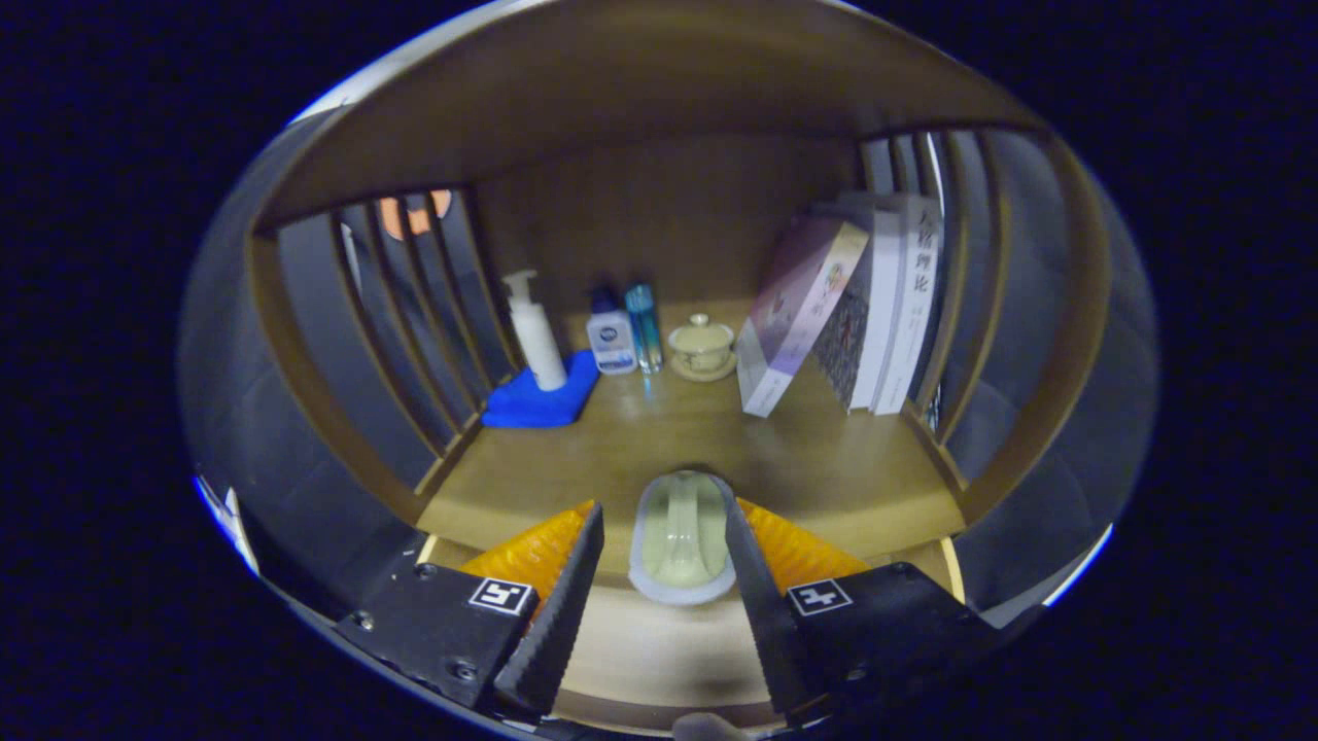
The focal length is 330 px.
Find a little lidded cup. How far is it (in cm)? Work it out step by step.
Location: (702, 345)
Edges: (670, 350), (731, 347)
Size in pixels = sqrt((731 - 670)^2 + (350 - 347)^2) = 61 px
Real size: about 7.5 cm
Distance = focal length * real size / size in pixels = 330 * 7.5 / 61 = 40.6 cm
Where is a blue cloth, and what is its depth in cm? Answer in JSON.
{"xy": [541, 403], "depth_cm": 38.6}
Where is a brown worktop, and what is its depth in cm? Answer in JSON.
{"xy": [680, 431], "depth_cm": 35.0}
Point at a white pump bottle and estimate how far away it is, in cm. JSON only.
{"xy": [535, 329], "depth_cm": 39.0}
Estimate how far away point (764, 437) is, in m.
0.32
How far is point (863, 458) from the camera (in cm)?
27.0
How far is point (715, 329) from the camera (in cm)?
41.6
